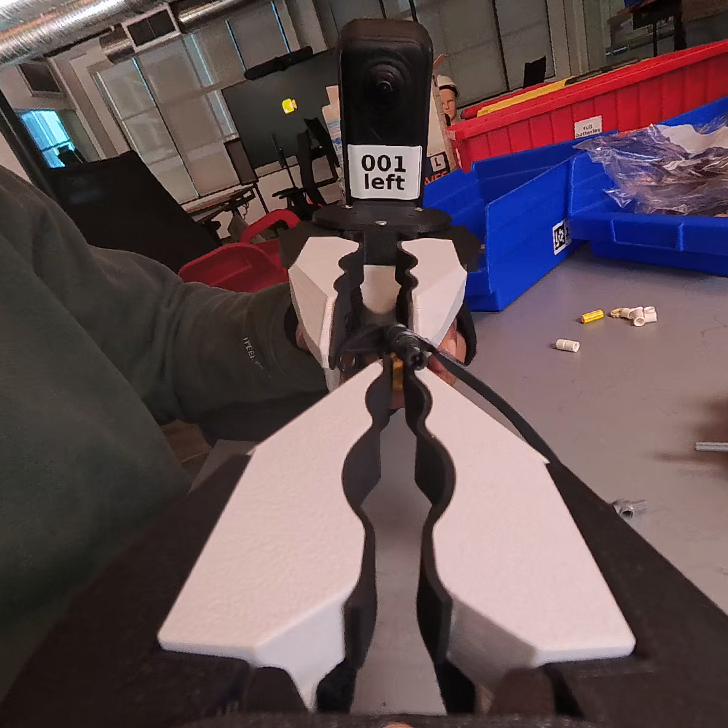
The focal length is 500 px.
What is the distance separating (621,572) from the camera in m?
0.068

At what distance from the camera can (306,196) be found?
181.62 inches

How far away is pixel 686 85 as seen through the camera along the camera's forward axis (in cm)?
72.8

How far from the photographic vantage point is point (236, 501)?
8.5cm

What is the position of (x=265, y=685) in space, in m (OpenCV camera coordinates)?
(-0.011, 0.038, 0.056)

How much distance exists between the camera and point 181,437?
1.569 feet

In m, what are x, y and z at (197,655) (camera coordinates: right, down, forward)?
(-0.021, 0.037, 0.061)

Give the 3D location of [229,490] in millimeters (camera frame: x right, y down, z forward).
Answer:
(-23, 23, 88)

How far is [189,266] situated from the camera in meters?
0.918

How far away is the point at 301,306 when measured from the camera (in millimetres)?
188

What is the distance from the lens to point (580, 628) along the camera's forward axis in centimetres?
6.0

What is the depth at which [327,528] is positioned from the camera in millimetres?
79
